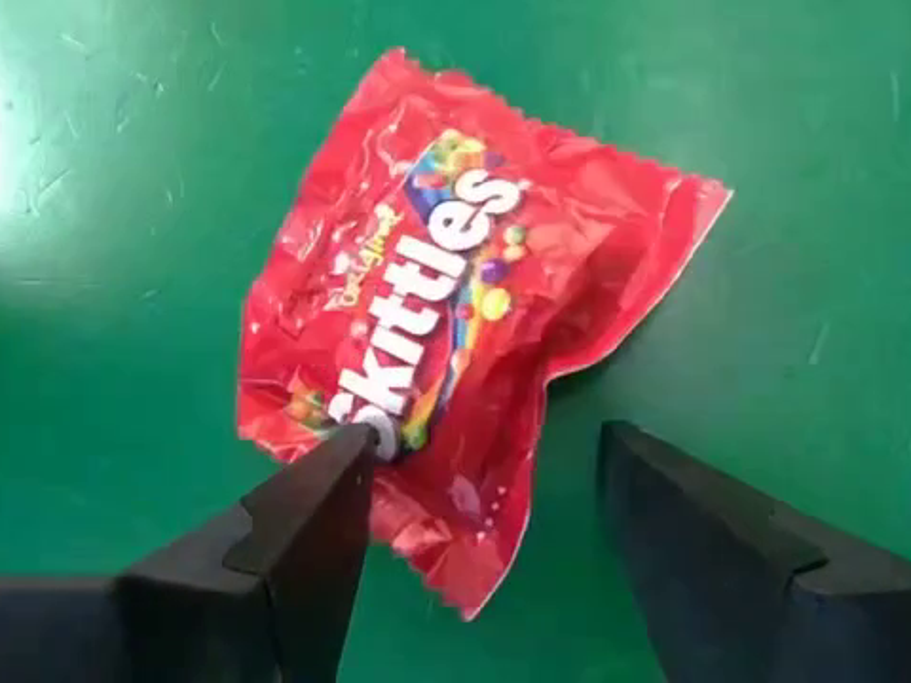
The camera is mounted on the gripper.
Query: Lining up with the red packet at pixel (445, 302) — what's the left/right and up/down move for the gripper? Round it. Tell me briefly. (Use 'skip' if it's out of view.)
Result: About 1 cm left and 3 cm up.
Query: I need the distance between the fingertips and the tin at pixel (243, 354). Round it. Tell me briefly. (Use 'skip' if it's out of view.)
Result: skip
